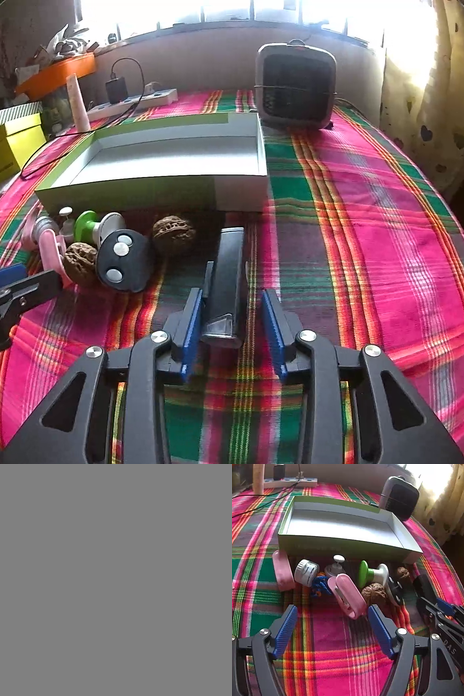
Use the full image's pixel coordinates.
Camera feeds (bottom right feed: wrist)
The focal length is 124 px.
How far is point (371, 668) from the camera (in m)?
0.10
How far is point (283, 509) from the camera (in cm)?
23.7
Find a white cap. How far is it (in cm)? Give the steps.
Position in the image: (306, 572)
Edge pixels: (300, 584), (311, 561)
Size in pixels = √((311 − 300)² + (584 − 561)²) = 25 px
True size ≈ 2.7 cm
Distance = focal length × true size ÷ size in pixels = 124 × 2.7 ÷ 25 = 13.4 cm
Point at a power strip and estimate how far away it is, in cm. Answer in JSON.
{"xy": [290, 481], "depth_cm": 33.6}
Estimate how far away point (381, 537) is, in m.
0.24
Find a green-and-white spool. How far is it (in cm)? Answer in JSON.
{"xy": [371, 573], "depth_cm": 14.1}
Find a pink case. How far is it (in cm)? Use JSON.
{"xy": [283, 572], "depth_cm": 12.2}
